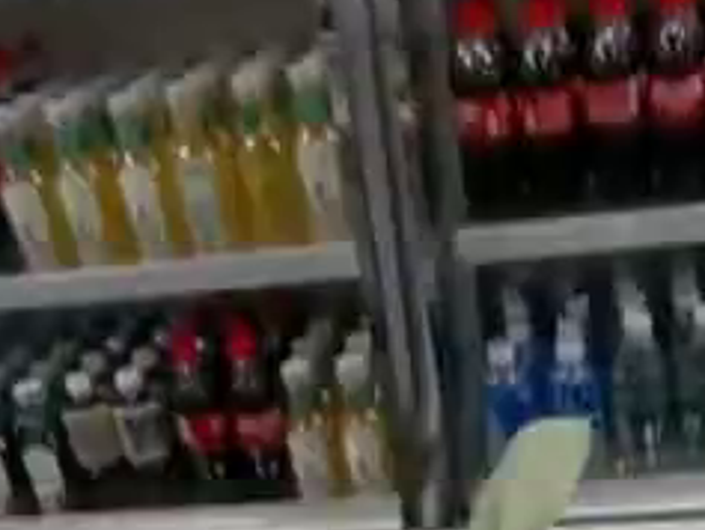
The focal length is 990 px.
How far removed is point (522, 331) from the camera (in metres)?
1.206

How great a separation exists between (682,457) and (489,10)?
1.853 feet

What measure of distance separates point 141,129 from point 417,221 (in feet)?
1.183

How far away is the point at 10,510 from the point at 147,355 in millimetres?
277

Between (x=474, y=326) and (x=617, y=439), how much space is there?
220 millimetres

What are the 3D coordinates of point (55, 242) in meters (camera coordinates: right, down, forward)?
(-0.352, -0.023, 1.252)

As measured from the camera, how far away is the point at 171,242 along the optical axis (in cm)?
121.9

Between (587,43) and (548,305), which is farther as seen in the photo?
(548,305)

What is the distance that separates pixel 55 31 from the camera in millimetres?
1474

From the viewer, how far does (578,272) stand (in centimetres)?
132.3

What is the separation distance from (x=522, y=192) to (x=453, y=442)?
316 millimetres

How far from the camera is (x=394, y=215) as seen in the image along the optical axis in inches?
40.96

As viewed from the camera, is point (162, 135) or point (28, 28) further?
point (28, 28)

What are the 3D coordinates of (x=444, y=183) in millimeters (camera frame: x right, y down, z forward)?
(108, -90, 1128)

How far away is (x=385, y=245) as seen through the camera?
1.052m

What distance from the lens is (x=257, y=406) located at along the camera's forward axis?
1242 millimetres

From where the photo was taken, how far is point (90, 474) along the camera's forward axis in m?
1.329

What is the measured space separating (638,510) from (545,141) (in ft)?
1.410

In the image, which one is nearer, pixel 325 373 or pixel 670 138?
pixel 670 138

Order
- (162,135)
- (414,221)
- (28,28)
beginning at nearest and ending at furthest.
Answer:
(414,221) < (162,135) < (28,28)

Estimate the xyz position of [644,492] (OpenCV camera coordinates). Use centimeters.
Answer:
(34.2, 26.5, 110.4)

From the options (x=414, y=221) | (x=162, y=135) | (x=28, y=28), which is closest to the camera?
(x=414, y=221)

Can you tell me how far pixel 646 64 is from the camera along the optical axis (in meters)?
1.082
